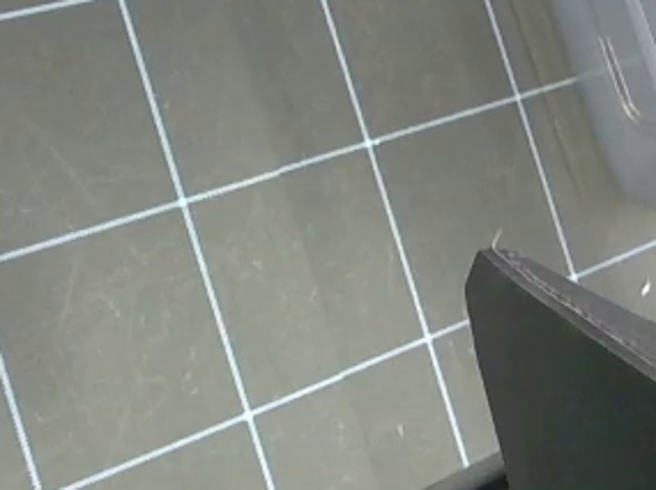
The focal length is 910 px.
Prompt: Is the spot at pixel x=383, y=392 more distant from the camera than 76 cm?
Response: no

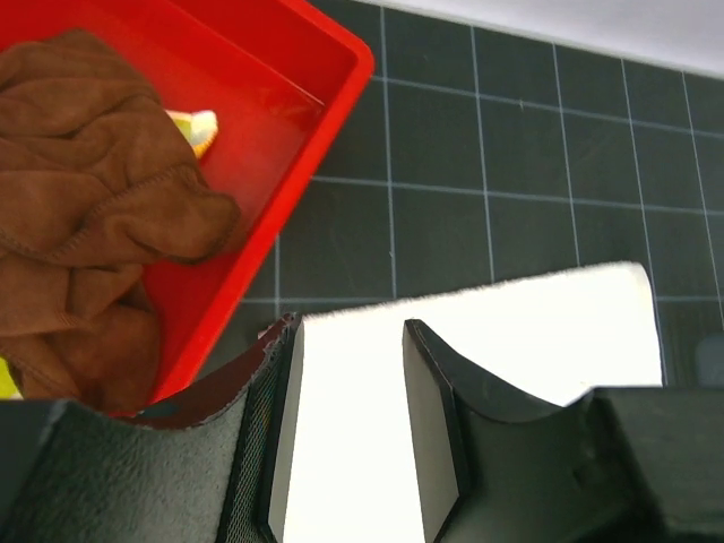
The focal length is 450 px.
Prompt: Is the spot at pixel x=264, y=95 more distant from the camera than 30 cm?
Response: yes

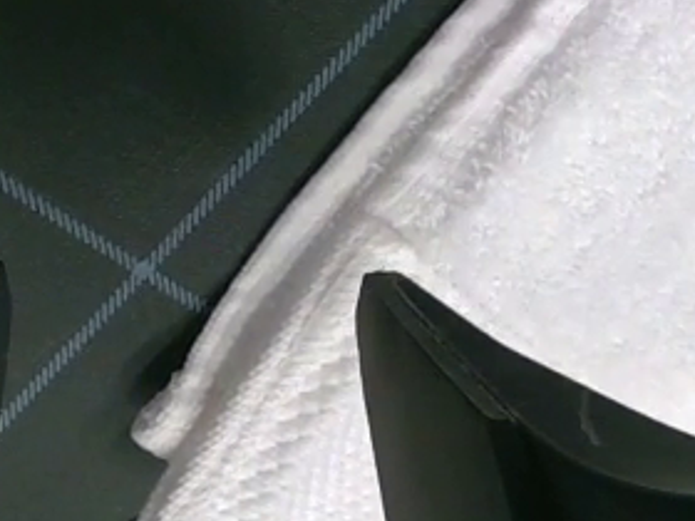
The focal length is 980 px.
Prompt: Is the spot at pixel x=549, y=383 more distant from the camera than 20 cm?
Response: no

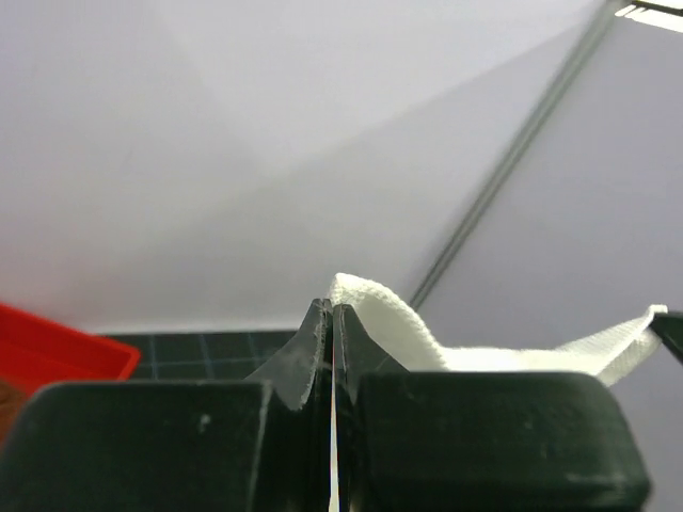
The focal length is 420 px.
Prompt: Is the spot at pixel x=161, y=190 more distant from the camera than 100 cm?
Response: no

